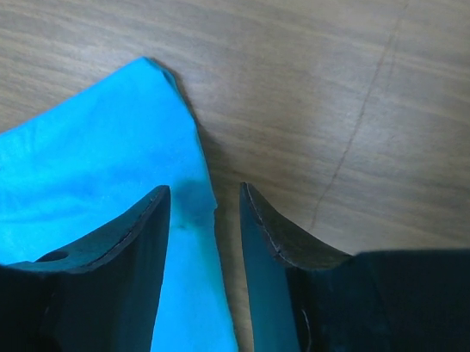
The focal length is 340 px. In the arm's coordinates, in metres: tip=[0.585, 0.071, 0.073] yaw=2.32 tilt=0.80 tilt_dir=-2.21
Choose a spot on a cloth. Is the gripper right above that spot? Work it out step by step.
Cloth: at (27, 190)
Going straight down, the gripper lands at: (218, 178)
Offset right in the picture ≈ -0.110 m
Offset up in the picture ≈ -0.007 m
Picture right, in the arm's axes = (cos(yaw), sin(yaw)) = (cos(2.32), sin(2.32)) = (-0.681, 0.732)
Picture up, in the arm's axes = (-sin(yaw), cos(yaw)) = (-0.732, -0.681)
Move = offset right × picture right + offset up × picture up = -0.110 × (-0.681, 0.732) + (-0.007) × (-0.732, -0.681) = (0.080, -0.076) m
Target = tip + move = (0.585, 0.071) + (0.080, -0.076) = (0.665, -0.005) m
Distance to move = √(0.080² + (-0.076)²) = 0.110 m
Lined up (within 0.02 m)? 0.110 ≥ 0.02, so no
